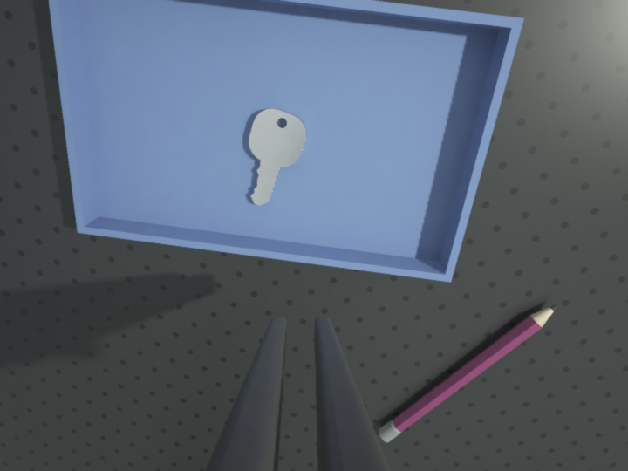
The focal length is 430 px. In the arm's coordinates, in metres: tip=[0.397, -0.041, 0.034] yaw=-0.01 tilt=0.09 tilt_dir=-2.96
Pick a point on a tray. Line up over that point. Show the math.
Tray: pixel (310, 60)
Going straight down, the gripper lands at: (312, 256)
Error right in the image ~ -0.002 m
Error up in the image ~ 0.084 m
Image right, in the arm's axes = (cos(yaw), sin(yaw)) = (cos(-0.01), sin(-0.01)) = (1.000, -0.010)
Image up, in the arm's axes = (-sin(yaw), cos(yaw)) = (0.010, 1.000)
Move = error right * image right + error up * image up = -0.002 * (1.000, -0.010) + 0.084 * (0.010, 1.000) = (-0.001, 0.084) m
Target = tip + move = (0.397, -0.041) + (-0.001, 0.084) = (0.396, 0.043) m
Length of the move = sqrt((-0.001)**2 + 0.084**2) = 0.084 m
Lined up before the move (within 0.02 m)? 0.084 >= 0.02, so no
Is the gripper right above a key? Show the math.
Key: pixel (275, 147)
Going straight down, the gripper lands at: (312, 256)
Error right in the image ~ -0.016 m
Error up in the image ~ 0.051 m
Image right, in the arm's axes = (cos(yaw), sin(yaw)) = (cos(-0.01), sin(-0.01)) = (1.000, -0.010)
Image up, in the arm's axes = (-sin(yaw), cos(yaw)) = (0.010, 1.000)
Move = error right * image right + error up * image up = -0.016 * (1.000, -0.010) + 0.051 * (0.010, 1.000) = (-0.015, 0.051) m
Target = tip + move = (0.397, -0.041) + (-0.015, 0.051) = (0.382, 0.010) m
Length of the move = sqrt((-0.015)**2 + 0.051**2) = 0.053 m
Lined up (within 0.02 m)? 0.053 >= 0.02, so no
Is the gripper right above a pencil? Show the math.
Pencil: pixel (466, 373)
Going straight down, the gripper lands at: (312, 256)
Error right in the image ~ 0.078 m
Error up in the image ~ -0.057 m
Image right, in the arm's axes = (cos(yaw), sin(yaw)) = (cos(-0.01), sin(-0.01)) = (1.000, -0.010)
Image up, in the arm's axes = (-sin(yaw), cos(yaw)) = (0.010, 1.000)
Move = error right * image right + error up * image up = 0.078 * (1.000, -0.010) + (-0.057) * (0.010, 1.000) = (0.077, -0.058) m
Target = tip + move = (0.397, -0.041) + (0.077, -0.058) = (0.474, -0.099) m
Length of the move = sqrt(0.077**2 + (-0.058)**2) = 0.096 m
Lined up (within 0.02 m)? 0.096 >= 0.02, so no
